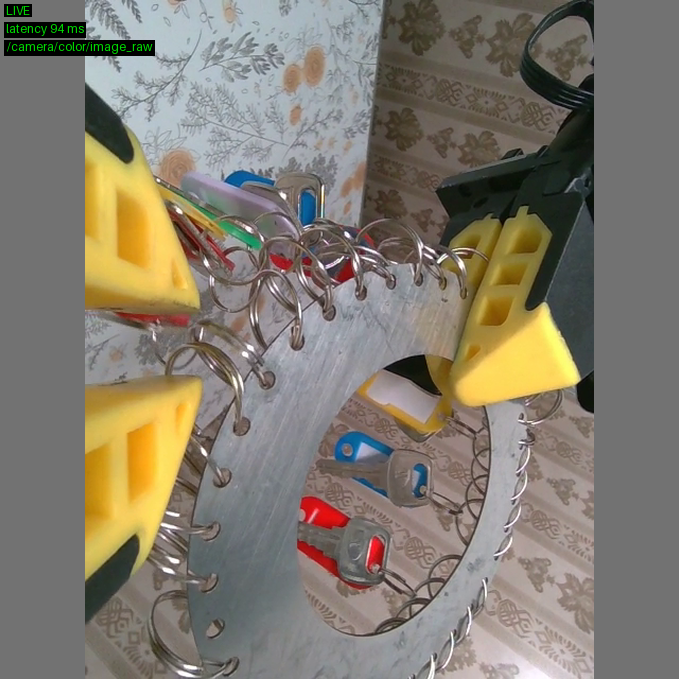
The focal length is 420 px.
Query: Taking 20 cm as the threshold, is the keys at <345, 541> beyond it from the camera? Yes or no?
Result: No.
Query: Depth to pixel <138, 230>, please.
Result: Maybe 7.1 cm.
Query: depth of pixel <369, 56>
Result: The depth is 54.8 cm.
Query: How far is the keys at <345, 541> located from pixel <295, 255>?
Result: approx 11.1 cm
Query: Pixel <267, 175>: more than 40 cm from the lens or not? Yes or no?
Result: Yes.
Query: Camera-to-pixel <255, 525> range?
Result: Approximately 9.2 cm.
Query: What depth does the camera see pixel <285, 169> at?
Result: The camera is 51.3 cm from pixel <285, 169>.
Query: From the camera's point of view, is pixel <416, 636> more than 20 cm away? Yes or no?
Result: No.
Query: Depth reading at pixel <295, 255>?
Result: Its depth is about 10.3 cm.
